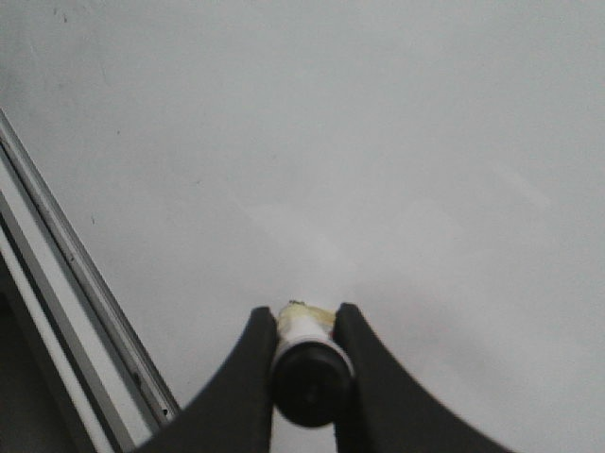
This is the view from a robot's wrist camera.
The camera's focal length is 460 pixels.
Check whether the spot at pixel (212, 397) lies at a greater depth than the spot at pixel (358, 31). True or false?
false
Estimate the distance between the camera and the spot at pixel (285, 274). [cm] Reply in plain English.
By my estimate, the spot at pixel (285, 274) is 21.5 cm from the camera.
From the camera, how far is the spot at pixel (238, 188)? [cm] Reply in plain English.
The distance from the camera to the spot at pixel (238, 188) is 22.8 cm.
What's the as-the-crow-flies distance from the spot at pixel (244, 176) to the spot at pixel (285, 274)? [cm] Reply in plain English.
The spot at pixel (244, 176) and the spot at pixel (285, 274) are 5.2 cm apart.
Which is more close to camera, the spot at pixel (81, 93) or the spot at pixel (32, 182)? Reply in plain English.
Between the spot at pixel (81, 93) and the spot at pixel (32, 182), the one closer to the camera is the spot at pixel (81, 93).
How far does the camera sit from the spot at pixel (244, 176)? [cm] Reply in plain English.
Looking through the camera, the spot at pixel (244, 176) is about 22.5 cm away.
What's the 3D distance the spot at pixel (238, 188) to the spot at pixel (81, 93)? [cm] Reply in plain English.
The actual distance between the spot at pixel (238, 188) and the spot at pixel (81, 93) is close to 15.7 cm.
